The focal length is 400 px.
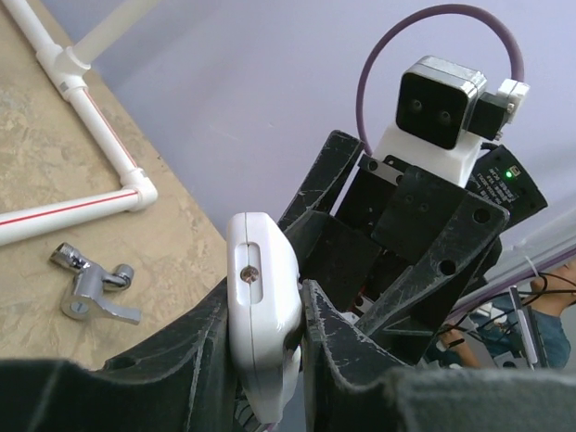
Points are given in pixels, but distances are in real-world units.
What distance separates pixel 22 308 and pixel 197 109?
46.6 centimetres

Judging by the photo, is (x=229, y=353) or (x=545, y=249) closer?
(x=229, y=353)

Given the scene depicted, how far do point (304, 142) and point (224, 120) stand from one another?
0.476ft

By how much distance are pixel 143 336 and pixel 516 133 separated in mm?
681

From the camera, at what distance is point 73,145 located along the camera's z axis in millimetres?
488

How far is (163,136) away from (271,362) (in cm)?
67.3

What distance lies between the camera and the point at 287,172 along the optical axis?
0.72m

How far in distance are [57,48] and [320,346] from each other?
1.874 ft

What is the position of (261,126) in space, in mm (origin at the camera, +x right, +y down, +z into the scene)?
(-47, -157, 703)

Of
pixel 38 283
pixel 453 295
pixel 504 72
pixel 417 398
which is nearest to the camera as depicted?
pixel 417 398

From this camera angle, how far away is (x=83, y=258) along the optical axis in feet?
1.23

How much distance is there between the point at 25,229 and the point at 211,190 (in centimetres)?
41.7

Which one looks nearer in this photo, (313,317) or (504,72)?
(313,317)

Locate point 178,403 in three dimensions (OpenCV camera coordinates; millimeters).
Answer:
(-18, 30, 64)

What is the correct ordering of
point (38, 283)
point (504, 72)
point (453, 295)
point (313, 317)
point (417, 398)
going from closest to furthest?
point (417, 398) → point (313, 317) → point (453, 295) → point (38, 283) → point (504, 72)

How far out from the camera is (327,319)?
101mm

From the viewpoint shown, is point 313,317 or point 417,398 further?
point 313,317

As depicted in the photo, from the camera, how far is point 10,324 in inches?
11.92

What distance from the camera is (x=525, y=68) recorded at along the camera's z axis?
0.66m

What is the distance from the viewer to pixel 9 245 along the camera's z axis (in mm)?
338

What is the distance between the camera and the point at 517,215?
270 mm

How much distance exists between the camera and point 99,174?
1.634ft

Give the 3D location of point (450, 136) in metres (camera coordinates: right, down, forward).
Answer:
(0.095, -0.046, 0.231)
